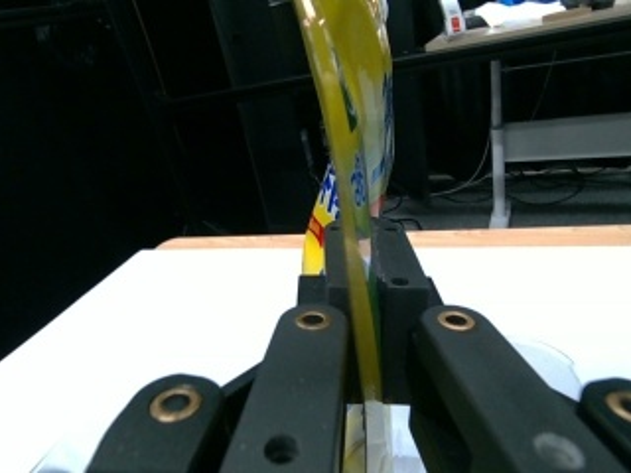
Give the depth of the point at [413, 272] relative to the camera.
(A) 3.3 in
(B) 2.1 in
A

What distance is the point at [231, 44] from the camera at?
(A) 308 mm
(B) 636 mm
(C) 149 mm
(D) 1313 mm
D

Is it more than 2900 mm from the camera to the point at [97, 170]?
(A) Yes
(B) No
B

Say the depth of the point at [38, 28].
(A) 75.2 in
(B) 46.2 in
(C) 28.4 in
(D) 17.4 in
B

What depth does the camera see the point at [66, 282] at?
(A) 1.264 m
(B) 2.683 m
A

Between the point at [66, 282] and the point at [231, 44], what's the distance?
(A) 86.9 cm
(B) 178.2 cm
A

